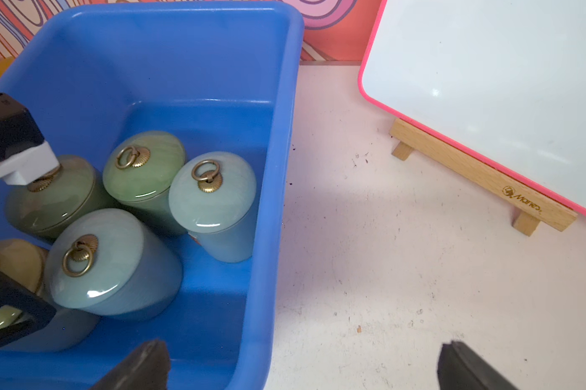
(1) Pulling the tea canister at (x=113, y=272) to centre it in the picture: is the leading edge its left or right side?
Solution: Right.
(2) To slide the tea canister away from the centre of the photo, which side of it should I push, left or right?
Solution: Right.
